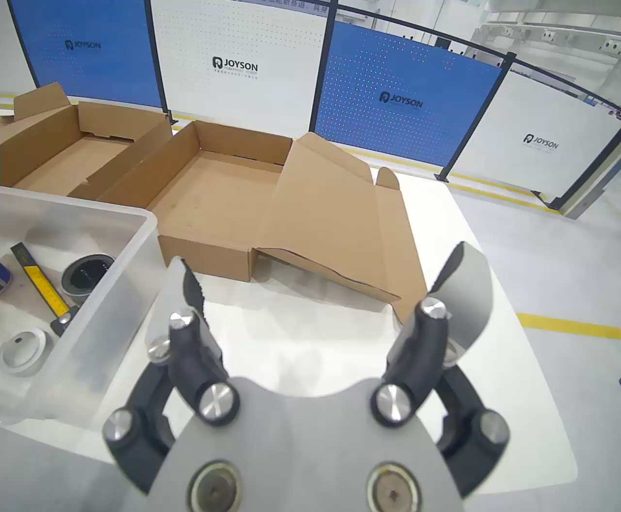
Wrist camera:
**What's the 3D distance the spot at (519, 170) to the spot at (514, 438)?**
302 centimeters

**I need the actual distance from the spot at (558, 363) to the spot at (163, 46), not the on-screen one.**
369 centimeters

**depth of the spot at (163, 46)**
192 centimeters

**Roughly how far is the spot at (512, 190) from the spot at (480, 81) in the actual scene?**
133 centimeters

**distance camera the spot at (558, 363)**
116 centimeters

**Report the depth value at the spot at (519, 170).**
230 centimeters

**Which is farther from the spot the photo was taken from, the spot at (480, 81) or the spot at (333, 276)?**
The spot at (480, 81)

**Verify: the spot at (514, 438) has smaller depth from the camera than the spot at (512, 190). True or false?**
True

